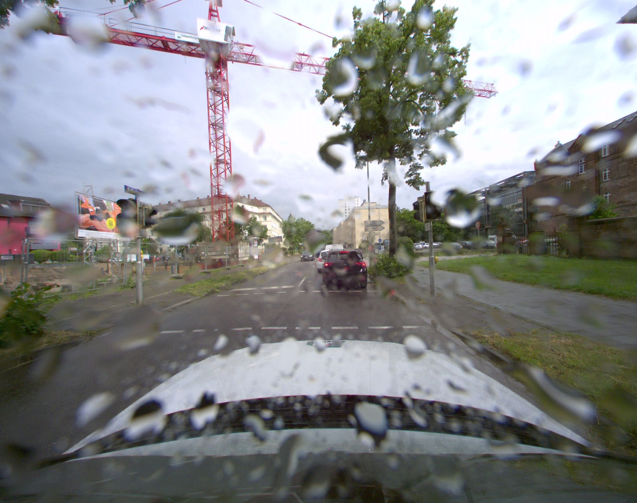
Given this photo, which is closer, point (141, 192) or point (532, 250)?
point (141, 192)

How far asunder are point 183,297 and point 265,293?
9.59ft

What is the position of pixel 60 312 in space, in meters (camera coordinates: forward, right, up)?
(4.41, -4.86, -1.13)

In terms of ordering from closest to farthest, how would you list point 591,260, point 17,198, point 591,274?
point 591,274
point 591,260
point 17,198

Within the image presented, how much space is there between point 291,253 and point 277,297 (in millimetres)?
62393

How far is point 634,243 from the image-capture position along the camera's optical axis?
11.6 meters

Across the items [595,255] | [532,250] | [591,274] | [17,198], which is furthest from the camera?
[17,198]

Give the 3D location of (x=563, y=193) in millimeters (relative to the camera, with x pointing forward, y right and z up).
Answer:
(46148, 46647, 10754)

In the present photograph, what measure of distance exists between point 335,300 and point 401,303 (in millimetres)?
3334

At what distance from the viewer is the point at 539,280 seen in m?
7.44

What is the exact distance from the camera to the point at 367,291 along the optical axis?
876 centimetres

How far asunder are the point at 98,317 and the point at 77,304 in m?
2.33

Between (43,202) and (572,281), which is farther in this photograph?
(43,202)

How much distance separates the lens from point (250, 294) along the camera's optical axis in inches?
351

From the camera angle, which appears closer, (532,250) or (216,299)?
(216,299)

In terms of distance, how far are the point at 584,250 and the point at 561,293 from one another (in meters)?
12.2

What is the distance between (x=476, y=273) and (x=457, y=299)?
507cm

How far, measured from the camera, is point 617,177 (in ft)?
123

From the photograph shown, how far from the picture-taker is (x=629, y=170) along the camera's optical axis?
35845 mm

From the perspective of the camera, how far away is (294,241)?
213ft

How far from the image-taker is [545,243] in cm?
1683

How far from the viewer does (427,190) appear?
6.76m

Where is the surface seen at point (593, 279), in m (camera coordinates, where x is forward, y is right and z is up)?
(6.94, 7.87, -0.84)
